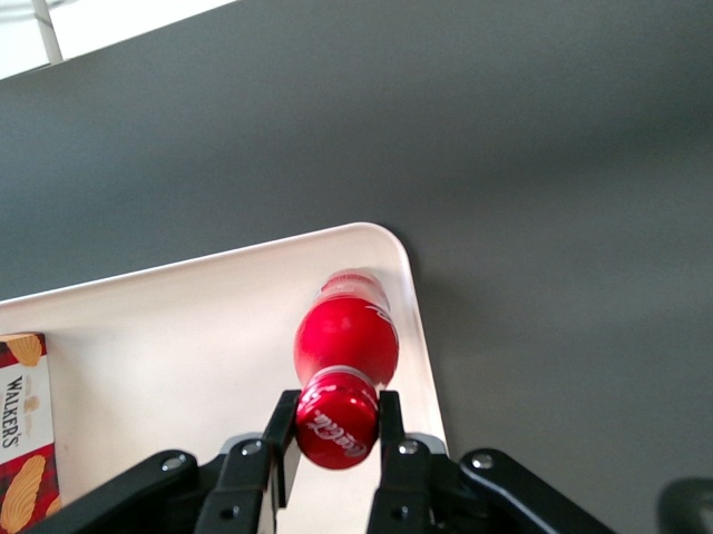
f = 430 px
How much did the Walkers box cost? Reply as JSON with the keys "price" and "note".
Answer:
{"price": null, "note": "The cost of the box can't be told from the photo."}
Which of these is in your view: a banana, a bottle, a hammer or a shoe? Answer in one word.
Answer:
Bottle
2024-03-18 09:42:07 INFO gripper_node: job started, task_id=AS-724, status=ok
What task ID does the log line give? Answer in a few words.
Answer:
Task ID AS-724
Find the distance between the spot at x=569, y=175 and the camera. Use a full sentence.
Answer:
Relative to the camera, the spot at x=569, y=175 sits at a depth of 12.2 inches.
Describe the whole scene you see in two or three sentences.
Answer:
My black gripper is reaching over a pale tray, with its fingers around a red bottle that has white lettering on its cap. A Walkers box with pictures of biscuits is at the left edge of the view. The tray rests on a plain grey surface, and there is a bright area in the top left corner.
